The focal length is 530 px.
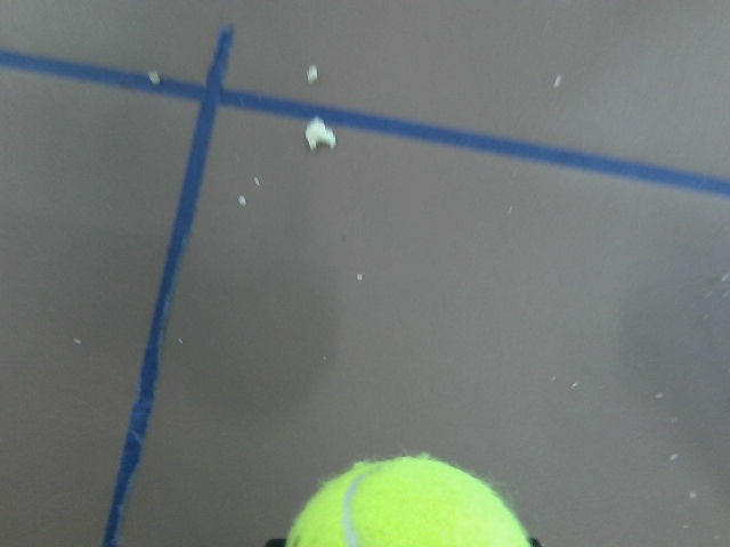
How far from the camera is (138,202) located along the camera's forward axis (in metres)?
0.252

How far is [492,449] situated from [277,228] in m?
0.144

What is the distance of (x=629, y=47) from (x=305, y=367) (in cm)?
22.8

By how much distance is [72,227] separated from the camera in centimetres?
25.0

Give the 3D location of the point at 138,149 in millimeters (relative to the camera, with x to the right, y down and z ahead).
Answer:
(-109, -61, 255)

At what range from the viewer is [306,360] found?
0.247 m

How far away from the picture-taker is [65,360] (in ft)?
0.795

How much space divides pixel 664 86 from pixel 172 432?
0.959 ft

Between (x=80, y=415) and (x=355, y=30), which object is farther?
(x=355, y=30)

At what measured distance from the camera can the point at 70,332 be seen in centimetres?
24.4

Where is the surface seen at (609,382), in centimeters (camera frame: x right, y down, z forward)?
(11.5, 5.0, 24.9)

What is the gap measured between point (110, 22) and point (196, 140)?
76 millimetres

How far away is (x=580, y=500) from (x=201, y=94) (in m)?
0.264

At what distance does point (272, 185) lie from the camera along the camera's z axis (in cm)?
25.5

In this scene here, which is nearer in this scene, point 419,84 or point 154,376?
point 154,376

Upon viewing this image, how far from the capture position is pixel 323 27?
0.868ft

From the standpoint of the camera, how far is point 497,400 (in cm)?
24.7

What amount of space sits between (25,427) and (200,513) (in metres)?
0.088

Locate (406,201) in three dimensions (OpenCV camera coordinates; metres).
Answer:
(0.020, -0.036, 0.256)

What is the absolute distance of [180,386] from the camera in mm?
243

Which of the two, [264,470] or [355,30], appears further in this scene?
[355,30]
